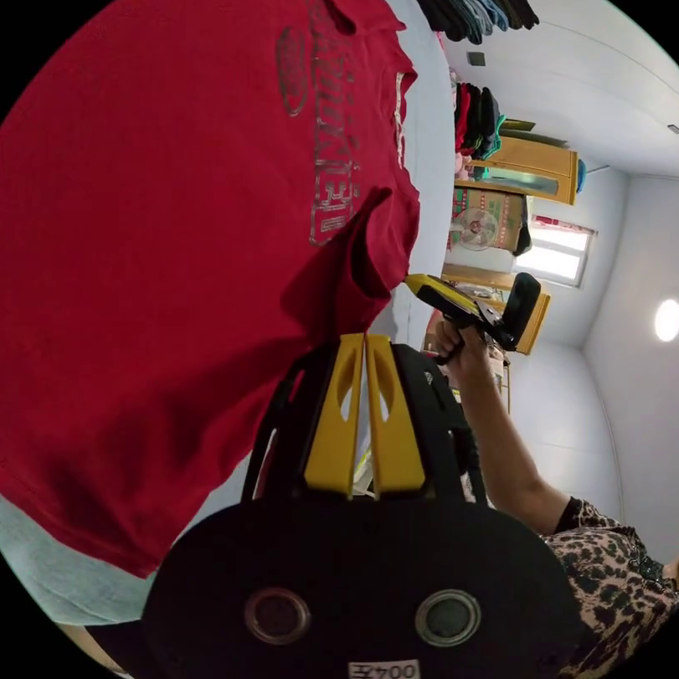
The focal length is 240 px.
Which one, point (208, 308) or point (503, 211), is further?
point (503, 211)

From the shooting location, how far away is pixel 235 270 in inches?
4.20

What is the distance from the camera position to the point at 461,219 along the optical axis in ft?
6.944

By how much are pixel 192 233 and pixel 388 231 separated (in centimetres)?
21.5

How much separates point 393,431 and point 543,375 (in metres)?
3.667

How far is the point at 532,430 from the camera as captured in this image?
189.9 cm

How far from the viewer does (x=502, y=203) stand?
78.57 inches

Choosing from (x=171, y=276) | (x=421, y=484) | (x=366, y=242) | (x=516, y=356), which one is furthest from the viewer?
(x=516, y=356)

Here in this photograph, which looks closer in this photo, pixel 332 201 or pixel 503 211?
pixel 332 201

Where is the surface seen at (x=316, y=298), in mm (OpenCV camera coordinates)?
(-17, -29, 168)

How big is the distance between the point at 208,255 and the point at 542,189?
343.1 centimetres

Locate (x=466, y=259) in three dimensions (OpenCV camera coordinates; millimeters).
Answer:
(1870, -1193, 3078)

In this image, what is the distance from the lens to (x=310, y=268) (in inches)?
6.13

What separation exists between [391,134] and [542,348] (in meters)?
4.119

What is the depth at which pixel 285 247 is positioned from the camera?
13.2cm

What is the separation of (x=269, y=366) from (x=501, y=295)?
4.000 meters

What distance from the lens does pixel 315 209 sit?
145mm

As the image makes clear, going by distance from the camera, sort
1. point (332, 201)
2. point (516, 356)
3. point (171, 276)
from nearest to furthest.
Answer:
point (171, 276) → point (332, 201) → point (516, 356)

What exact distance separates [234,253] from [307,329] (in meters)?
0.077

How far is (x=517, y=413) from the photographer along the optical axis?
2131mm

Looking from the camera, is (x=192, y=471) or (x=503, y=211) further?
(x=503, y=211)

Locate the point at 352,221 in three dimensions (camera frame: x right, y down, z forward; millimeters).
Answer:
(10, -101, 188)

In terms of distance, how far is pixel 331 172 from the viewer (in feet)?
0.480
